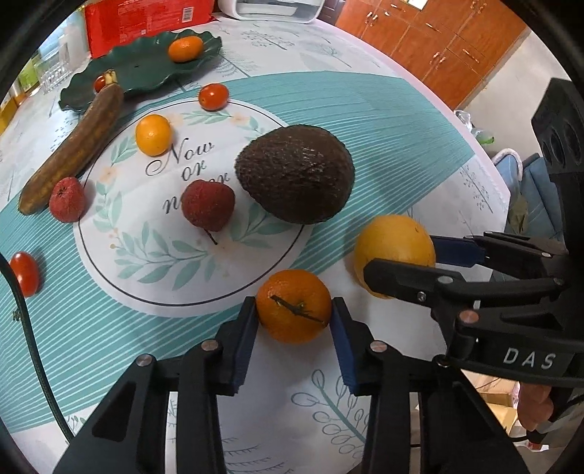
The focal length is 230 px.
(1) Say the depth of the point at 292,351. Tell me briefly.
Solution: Maybe 12.5 centimeters.
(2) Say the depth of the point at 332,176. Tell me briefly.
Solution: Maybe 11.7 centimeters.
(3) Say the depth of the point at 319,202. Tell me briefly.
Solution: Maybe 11.9 centimeters.
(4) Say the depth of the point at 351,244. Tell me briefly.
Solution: Maybe 16.0 centimeters.
